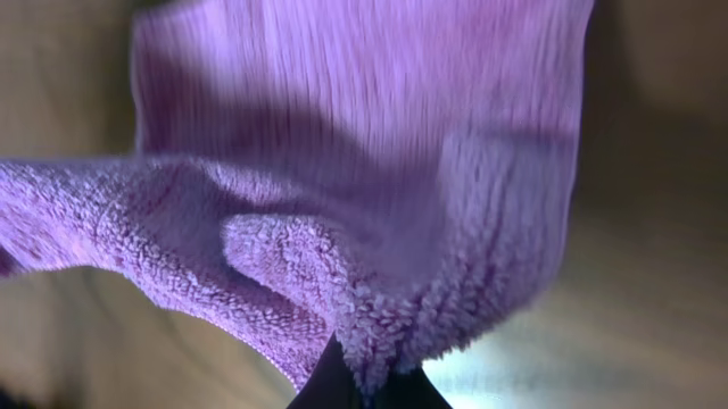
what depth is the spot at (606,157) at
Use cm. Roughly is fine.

14 cm.

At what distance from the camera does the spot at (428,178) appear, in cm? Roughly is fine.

16 cm.

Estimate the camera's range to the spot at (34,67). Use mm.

386 mm.

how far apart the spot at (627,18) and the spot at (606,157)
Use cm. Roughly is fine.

5 cm.

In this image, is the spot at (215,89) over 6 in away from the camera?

Yes.

